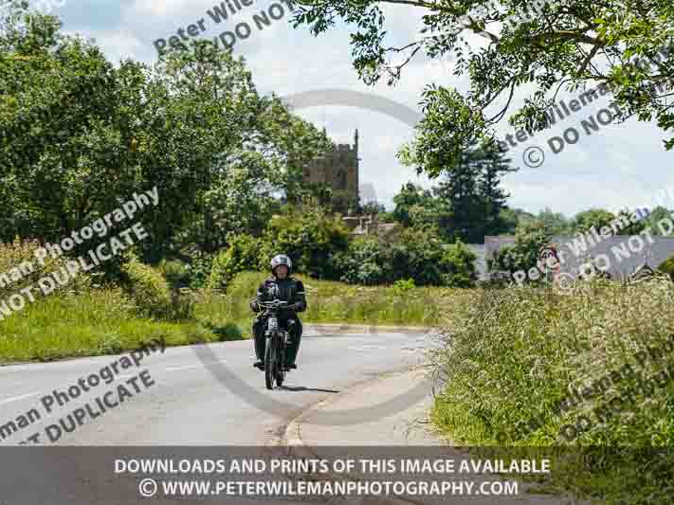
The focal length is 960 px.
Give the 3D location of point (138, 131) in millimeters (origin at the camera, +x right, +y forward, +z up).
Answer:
(-5912, 28599, 3621)

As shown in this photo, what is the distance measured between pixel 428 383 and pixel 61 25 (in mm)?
45187

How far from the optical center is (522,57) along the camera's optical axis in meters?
14.6

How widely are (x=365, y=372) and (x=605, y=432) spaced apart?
11476 mm

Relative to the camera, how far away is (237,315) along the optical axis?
35765mm

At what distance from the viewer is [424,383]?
1592 cm

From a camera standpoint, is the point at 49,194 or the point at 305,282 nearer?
the point at 49,194

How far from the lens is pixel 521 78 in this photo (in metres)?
14.6

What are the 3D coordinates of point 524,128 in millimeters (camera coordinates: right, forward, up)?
(3027, 15482, 2003)

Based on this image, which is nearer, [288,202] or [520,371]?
[520,371]

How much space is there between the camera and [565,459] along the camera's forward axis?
8321 mm

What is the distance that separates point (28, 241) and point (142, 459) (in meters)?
19.7

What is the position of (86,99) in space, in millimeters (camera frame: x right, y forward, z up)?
(-7305, 27968, 4455)

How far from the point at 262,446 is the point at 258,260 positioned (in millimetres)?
41272

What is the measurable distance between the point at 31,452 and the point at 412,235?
45083 millimetres

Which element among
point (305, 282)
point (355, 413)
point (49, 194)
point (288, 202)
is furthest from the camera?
point (288, 202)

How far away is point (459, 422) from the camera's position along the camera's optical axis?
10725 millimetres

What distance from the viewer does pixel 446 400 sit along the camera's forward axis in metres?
11.9

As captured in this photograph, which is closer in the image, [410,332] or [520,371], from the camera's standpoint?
[520,371]

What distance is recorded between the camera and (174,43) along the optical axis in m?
63.7

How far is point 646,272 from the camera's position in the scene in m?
9.58

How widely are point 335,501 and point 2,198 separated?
22321 millimetres

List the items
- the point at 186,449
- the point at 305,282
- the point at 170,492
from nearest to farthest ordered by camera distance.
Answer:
the point at 170,492
the point at 186,449
the point at 305,282
